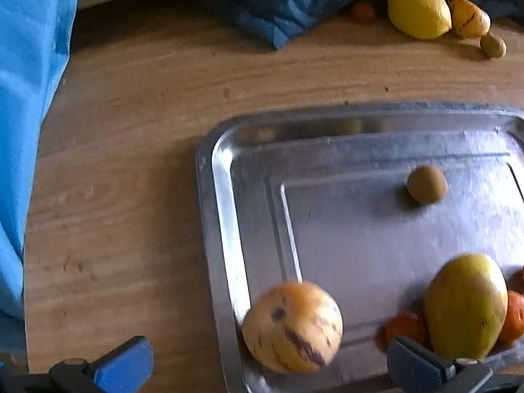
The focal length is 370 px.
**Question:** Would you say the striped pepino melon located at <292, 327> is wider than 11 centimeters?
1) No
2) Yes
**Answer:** 1

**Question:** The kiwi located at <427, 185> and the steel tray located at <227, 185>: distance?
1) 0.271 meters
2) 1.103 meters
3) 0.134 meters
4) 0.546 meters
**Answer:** 3

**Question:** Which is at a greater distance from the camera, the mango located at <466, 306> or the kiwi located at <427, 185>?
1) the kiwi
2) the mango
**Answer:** 1

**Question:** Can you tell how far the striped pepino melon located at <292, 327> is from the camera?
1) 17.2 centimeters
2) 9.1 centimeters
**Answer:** 1

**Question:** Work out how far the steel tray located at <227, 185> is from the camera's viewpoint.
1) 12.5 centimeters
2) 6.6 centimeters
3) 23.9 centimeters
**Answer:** 3

